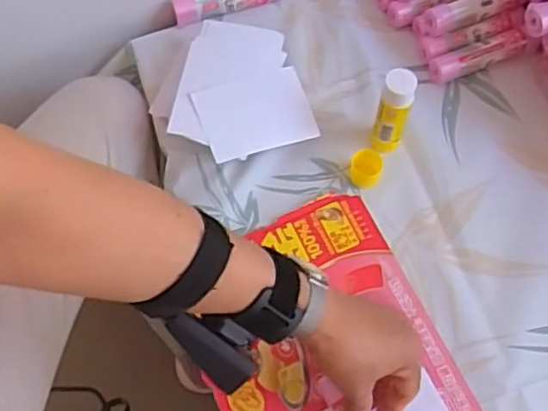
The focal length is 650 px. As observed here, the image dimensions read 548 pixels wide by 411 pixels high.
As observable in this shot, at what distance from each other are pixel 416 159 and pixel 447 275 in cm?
12.1

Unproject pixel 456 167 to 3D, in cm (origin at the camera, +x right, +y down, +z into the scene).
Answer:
(18.1, -3.7, 64.3)

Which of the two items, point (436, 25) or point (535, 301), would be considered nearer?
point (535, 301)

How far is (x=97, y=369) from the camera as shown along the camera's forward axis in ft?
3.226

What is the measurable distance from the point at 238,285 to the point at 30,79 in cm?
42.3

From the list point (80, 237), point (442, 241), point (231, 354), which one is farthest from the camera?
point (442, 241)

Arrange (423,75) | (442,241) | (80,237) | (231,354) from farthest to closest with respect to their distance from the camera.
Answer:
(423,75)
(442,241)
(231,354)
(80,237)

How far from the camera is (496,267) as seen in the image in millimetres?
604

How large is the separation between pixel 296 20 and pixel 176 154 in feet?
0.660

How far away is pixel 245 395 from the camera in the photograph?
55.4 centimetres

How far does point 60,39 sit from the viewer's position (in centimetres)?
66.9

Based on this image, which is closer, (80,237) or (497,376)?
(80,237)

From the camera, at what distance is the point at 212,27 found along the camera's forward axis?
0.668 m

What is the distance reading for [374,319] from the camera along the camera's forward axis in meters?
0.464

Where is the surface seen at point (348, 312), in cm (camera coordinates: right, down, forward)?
(5.0, 7.3, 44.2)

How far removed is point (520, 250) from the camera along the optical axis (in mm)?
610

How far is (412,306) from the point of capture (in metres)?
0.584

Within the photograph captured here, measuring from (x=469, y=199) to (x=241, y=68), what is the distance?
257mm

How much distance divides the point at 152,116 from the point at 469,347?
0.378m

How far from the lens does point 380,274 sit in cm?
59.6

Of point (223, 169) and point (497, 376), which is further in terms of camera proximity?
point (223, 169)

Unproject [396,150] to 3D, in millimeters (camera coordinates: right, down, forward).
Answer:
(123, -55, 651)

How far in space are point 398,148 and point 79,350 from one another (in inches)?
23.58
